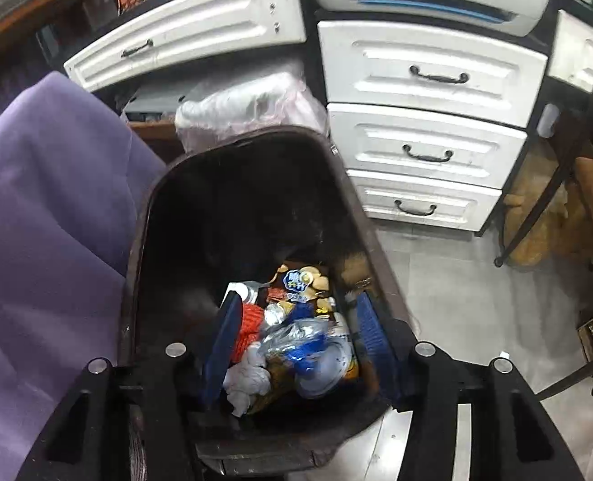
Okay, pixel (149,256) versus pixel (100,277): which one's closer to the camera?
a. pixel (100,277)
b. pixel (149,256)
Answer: a. pixel (100,277)
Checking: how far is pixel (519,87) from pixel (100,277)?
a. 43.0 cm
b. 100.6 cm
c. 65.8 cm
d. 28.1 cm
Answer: c. 65.8 cm
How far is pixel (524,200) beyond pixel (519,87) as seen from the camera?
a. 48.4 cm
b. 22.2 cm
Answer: b. 22.2 cm
